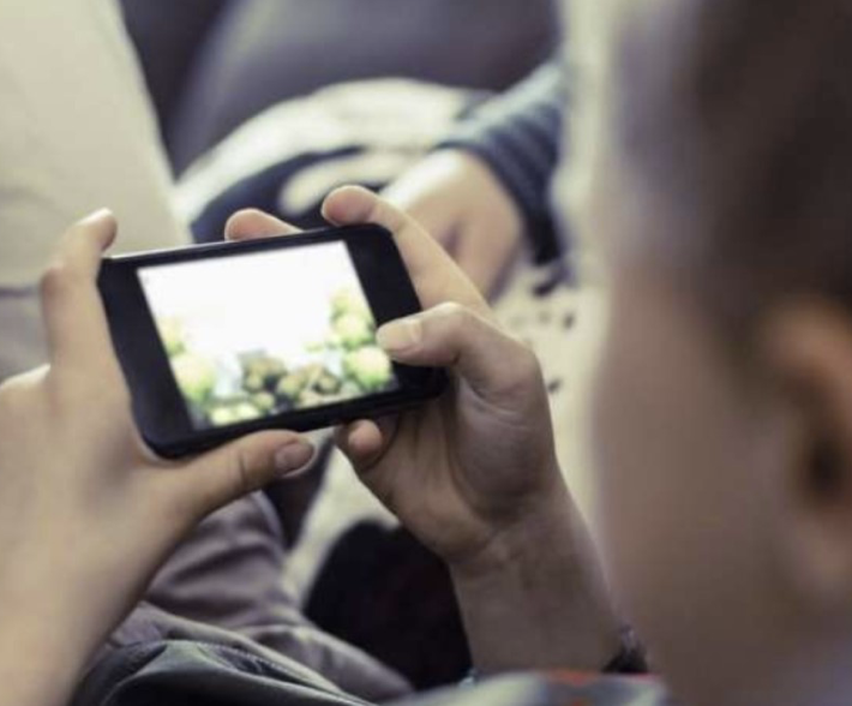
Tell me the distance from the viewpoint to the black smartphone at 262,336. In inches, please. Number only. 37.1
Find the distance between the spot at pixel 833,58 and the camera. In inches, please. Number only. 26.9
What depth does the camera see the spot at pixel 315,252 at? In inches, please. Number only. 37.9
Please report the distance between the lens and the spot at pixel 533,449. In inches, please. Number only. 38.3
